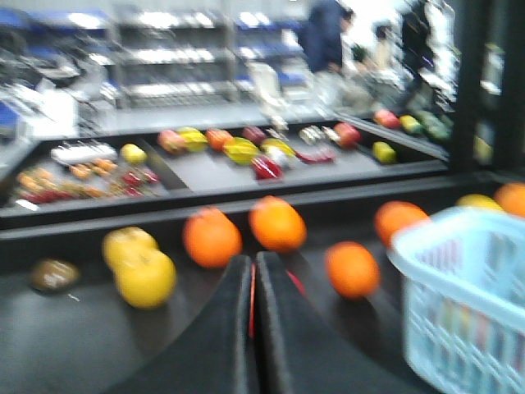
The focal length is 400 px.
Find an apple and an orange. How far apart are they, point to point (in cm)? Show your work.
Apple: at (144, 281), depth ≈ 57.5 cm
Orange: at (353, 268), depth ≈ 59.1 cm
Difference in the image plane ≈ 29.9 cm
Depth difference = 59.1 − 57.5 = 1.6 cm
Straight-line distance = √(difference in the image plane² + depth difference²) = √(29.9² + 1.6²) = 29.9 cm
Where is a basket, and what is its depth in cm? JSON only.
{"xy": [460, 260], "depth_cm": 53.8}
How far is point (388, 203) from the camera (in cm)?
87.8
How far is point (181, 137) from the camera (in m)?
1.447
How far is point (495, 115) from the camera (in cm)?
99.6
